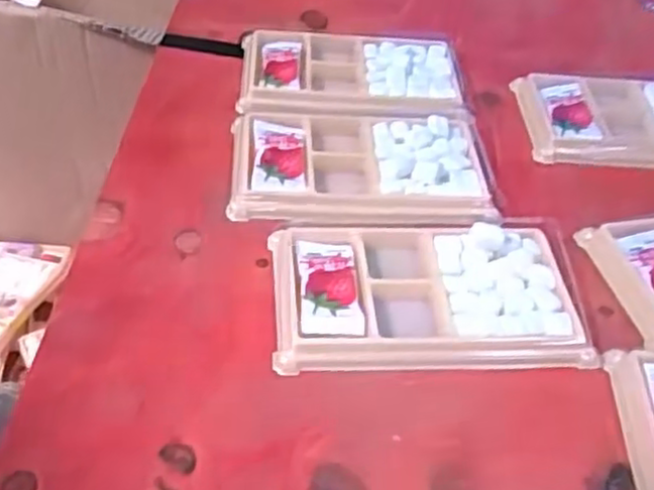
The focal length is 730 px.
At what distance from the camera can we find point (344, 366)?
30.6cm

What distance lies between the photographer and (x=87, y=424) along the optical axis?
10.94 inches

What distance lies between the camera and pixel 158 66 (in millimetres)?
460

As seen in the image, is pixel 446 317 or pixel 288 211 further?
pixel 288 211

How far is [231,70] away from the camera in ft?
1.523

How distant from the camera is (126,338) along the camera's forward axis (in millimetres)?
308

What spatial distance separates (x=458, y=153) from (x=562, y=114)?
8.1cm

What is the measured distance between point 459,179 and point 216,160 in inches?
5.17

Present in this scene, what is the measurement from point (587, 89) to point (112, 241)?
1.015 feet

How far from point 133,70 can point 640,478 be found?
0.528 meters

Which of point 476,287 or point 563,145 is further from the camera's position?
point 563,145

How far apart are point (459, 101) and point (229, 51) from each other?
0.155 meters

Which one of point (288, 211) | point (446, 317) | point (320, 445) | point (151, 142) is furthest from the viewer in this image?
point (151, 142)

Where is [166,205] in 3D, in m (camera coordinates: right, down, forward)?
(-0.082, -0.020, 0.370)

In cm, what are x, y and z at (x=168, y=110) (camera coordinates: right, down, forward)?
(-9.3, -7.8, 42.4)

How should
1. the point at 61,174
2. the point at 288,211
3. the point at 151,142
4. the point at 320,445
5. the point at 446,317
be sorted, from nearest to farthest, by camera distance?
the point at 320,445, the point at 446,317, the point at 288,211, the point at 151,142, the point at 61,174

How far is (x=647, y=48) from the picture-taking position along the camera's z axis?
0.559 m

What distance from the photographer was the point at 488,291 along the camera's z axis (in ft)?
1.093

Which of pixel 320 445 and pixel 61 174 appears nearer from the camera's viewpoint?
pixel 320 445

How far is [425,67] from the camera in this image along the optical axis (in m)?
0.464

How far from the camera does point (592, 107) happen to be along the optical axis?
450mm

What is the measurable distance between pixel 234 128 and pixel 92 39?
0.282 meters

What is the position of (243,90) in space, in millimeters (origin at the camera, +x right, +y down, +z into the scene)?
(-50, -93, 437)
